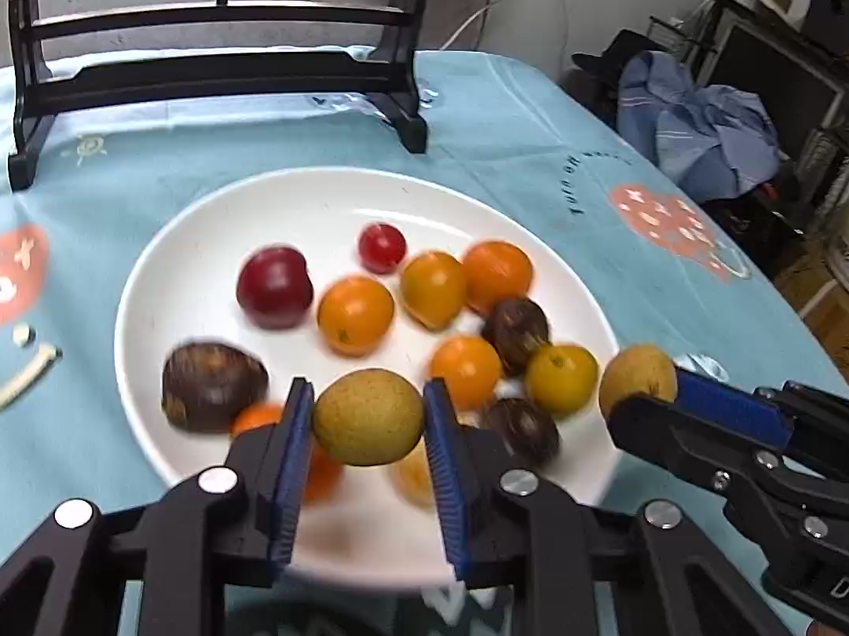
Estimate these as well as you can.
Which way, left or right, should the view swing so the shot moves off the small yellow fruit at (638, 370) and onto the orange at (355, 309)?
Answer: left
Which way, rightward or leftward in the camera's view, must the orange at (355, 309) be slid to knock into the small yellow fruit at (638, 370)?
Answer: rightward
